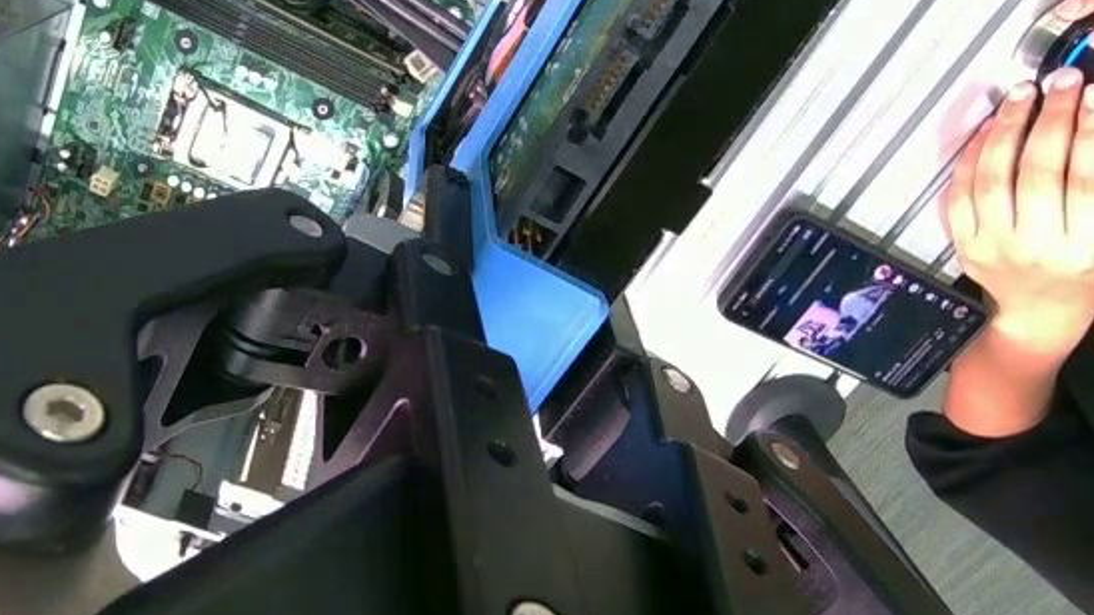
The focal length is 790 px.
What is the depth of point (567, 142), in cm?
12.8
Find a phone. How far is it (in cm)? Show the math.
Position in the image: (813, 288)
Opposite edges: (826, 362), (881, 251)
Size in the image = √((881 − 826)² + (362 − 251)²) = 124 px
Real size ≈ 7.9 cm
Distance = focal length × real size / size in the image = 790 × 7.9 / 124 = 50.3 cm
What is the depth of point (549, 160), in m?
0.130
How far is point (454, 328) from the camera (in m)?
0.103
